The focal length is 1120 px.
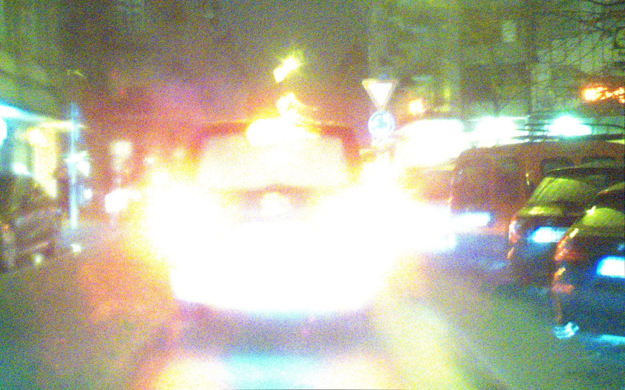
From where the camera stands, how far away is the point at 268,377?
27.1 ft

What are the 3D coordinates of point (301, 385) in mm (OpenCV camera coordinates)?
(-63, 1379, 7949)

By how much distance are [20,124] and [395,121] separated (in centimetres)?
1178

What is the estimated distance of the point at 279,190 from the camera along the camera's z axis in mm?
9858

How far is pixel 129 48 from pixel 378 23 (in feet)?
117

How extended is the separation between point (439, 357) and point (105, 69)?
53113 mm

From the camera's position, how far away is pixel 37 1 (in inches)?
1353

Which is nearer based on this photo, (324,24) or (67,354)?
(67,354)

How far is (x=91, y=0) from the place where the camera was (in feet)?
196

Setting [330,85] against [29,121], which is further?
[29,121]

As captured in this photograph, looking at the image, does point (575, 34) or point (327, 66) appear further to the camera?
point (575, 34)

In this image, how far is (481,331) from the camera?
10.6 m

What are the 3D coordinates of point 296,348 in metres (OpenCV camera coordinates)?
(-0.12, 1.36, 9.67)

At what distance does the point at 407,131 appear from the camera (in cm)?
2656

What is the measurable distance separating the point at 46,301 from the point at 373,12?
50.0 feet

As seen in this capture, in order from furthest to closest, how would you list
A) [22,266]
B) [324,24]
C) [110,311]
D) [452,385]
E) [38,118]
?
[38,118], [324,24], [22,266], [110,311], [452,385]

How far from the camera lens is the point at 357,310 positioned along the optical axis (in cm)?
1005

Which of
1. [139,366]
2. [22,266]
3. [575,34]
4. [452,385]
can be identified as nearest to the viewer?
[452,385]

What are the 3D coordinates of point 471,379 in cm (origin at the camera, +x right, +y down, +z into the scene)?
(119, 139, 824)

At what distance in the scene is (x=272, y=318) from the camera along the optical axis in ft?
32.2

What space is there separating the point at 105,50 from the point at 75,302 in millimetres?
48851

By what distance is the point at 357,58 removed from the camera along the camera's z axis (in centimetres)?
2650

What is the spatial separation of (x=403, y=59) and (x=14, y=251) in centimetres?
1267
